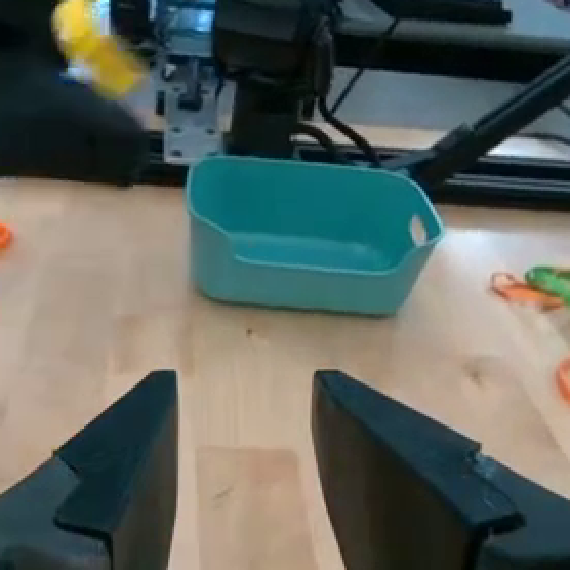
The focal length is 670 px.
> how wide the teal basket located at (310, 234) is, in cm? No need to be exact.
14 centimeters
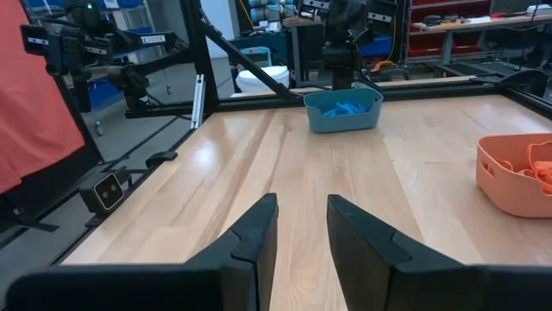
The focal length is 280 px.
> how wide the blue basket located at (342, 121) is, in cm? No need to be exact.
14 centimeters
